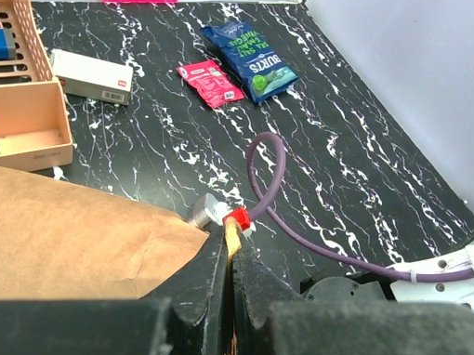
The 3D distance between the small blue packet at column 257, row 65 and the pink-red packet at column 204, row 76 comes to eleven centimetres.
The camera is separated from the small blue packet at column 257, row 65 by seventy centimetres.
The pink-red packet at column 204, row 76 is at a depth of sixty-seven centimetres.
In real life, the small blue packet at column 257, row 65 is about eighteen centimetres long.
